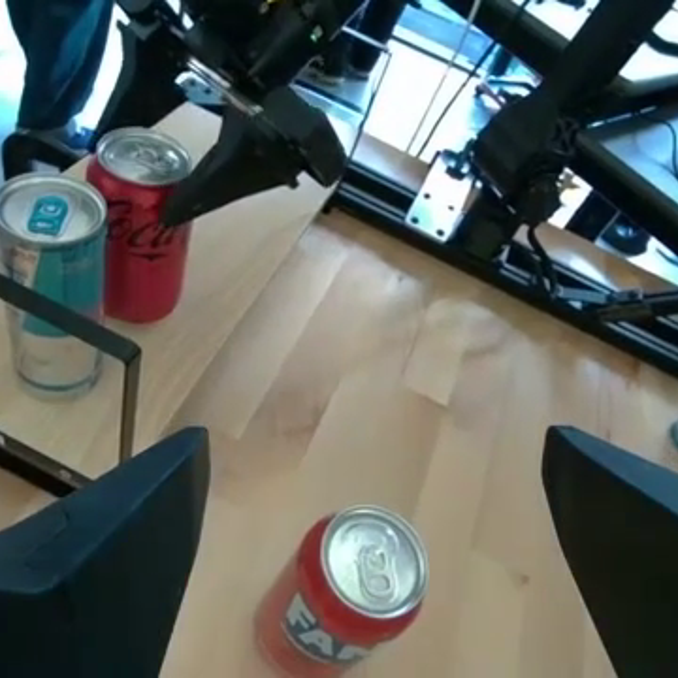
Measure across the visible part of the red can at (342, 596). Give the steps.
Physical size ~ 6.1 cm
Endpoints: (290, 561), (398, 634)
Apparent size = sqrt((398 - 290)**2 + (634 - 561)**2) = 130 px
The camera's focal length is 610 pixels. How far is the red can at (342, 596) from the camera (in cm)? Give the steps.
Distance = focal length * physical size / apparent size = 610 * 6.1 / 130 = 28.6 cm
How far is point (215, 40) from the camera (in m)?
0.340
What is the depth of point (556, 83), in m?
0.541
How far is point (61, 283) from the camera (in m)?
0.299
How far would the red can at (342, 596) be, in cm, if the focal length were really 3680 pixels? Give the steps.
Distance = focal length * physical size / apparent size = 3680 * 6.1 / 130 = 172.7 cm
